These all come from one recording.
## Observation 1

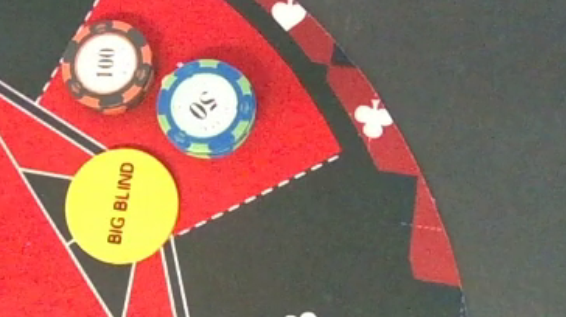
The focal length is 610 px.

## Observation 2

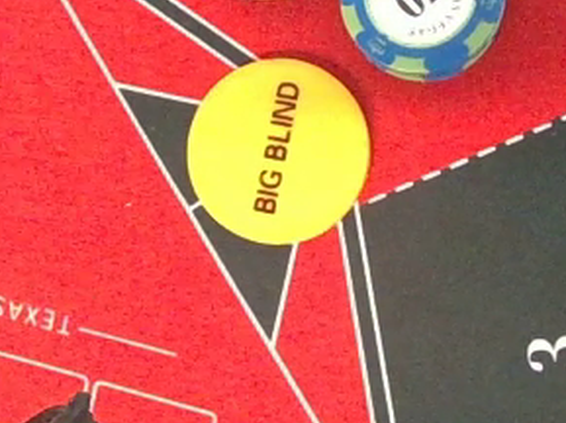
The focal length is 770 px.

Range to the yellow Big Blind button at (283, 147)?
It's 7.8 in away.
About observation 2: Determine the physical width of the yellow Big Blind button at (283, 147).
It measures about 1.9 in.
